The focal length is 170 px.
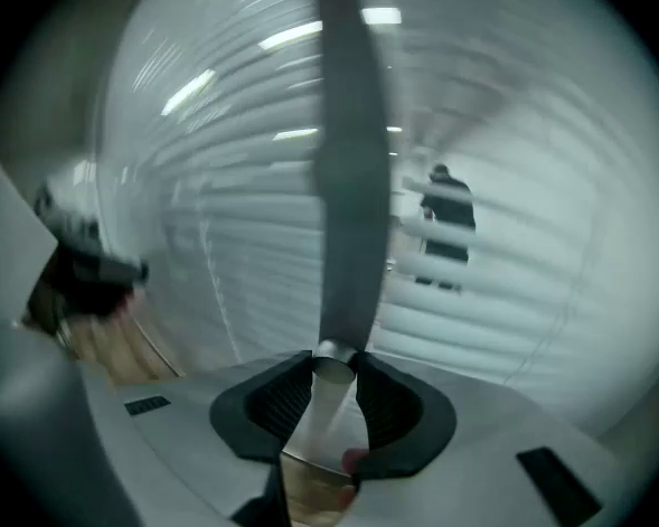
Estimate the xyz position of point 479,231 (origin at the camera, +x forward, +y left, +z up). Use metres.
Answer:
(0.074, -0.083, 0.019)

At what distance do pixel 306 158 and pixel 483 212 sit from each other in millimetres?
112

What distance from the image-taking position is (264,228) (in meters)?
0.131

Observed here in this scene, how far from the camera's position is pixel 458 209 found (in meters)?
0.075

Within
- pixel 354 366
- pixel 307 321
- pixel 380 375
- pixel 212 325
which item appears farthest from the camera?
pixel 212 325

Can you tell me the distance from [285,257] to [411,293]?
9.6 centimetres

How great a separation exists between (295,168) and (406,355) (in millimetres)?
162

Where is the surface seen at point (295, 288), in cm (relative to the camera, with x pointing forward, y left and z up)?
(14.0, 2.9, -2.1)

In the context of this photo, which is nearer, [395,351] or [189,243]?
[395,351]

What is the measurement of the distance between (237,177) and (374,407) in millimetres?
187

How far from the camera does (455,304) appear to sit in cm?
9.1

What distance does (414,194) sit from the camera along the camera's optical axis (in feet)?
0.263

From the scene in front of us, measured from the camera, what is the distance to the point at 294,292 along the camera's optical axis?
0.467ft

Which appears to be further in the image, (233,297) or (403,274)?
(233,297)

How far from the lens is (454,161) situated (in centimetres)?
6.7

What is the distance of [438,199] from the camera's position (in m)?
0.076

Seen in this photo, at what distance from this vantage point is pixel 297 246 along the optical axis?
126 millimetres
